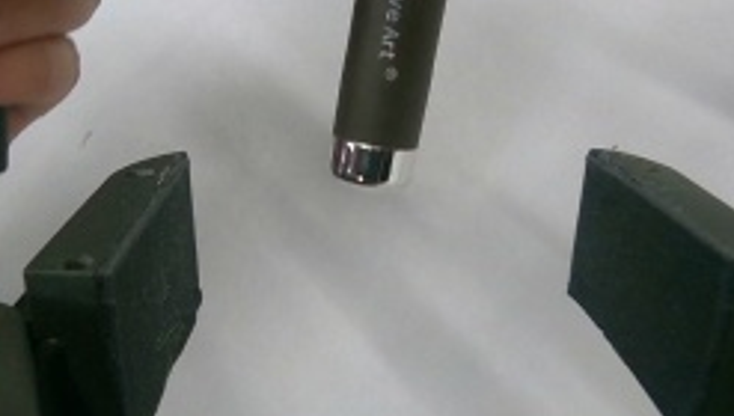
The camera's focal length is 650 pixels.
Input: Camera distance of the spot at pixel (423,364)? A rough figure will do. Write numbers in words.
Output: eighteen centimetres
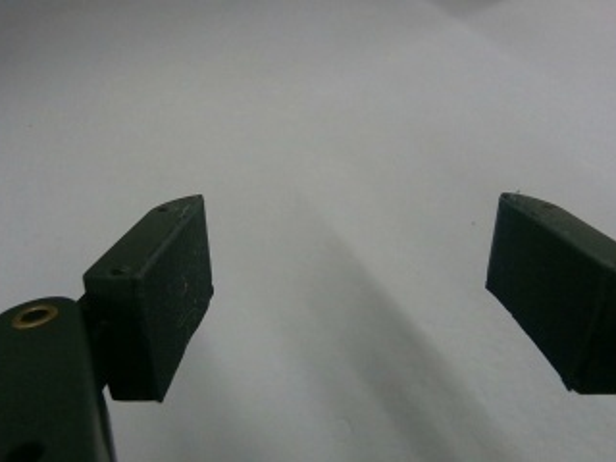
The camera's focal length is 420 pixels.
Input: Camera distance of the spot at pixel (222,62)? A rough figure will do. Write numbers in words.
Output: twenty-two centimetres
